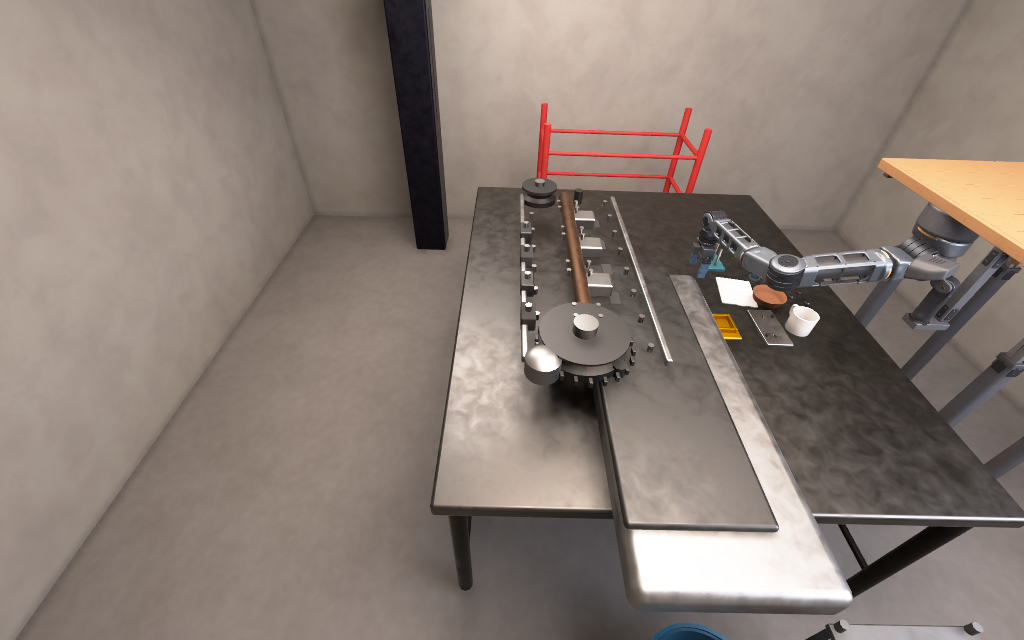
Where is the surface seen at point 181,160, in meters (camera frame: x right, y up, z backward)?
(-1.695, 0.818, -2.255)

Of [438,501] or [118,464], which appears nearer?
[438,501]

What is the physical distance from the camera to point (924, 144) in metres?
3.047

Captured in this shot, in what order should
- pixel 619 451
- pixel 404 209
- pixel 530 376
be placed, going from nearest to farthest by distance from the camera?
pixel 619 451 < pixel 530 376 < pixel 404 209

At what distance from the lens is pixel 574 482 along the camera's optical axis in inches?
47.44

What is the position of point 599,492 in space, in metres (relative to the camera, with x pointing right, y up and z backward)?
(0.236, -0.465, -1.186)

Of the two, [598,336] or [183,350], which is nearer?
[598,336]

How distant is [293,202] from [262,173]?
1.471 feet

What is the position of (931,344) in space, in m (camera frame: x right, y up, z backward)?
(1.888, -0.110, -1.979)

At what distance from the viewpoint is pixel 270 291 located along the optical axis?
3.007 meters

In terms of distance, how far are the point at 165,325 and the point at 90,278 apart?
0.444m

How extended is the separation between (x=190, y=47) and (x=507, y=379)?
8.089 feet

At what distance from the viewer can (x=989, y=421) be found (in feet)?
7.765

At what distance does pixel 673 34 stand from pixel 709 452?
2886mm

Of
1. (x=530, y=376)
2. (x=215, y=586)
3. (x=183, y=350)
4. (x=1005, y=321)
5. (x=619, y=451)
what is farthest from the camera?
(x=1005, y=321)

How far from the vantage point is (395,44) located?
2.517 meters

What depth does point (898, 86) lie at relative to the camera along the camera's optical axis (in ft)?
10.143

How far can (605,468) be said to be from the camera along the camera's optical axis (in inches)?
47.42

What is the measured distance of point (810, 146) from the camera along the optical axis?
132.86 inches

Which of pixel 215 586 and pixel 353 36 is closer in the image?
pixel 215 586

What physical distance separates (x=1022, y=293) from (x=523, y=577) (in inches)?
122.26

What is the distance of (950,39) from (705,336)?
3.223 m

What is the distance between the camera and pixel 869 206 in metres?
3.497
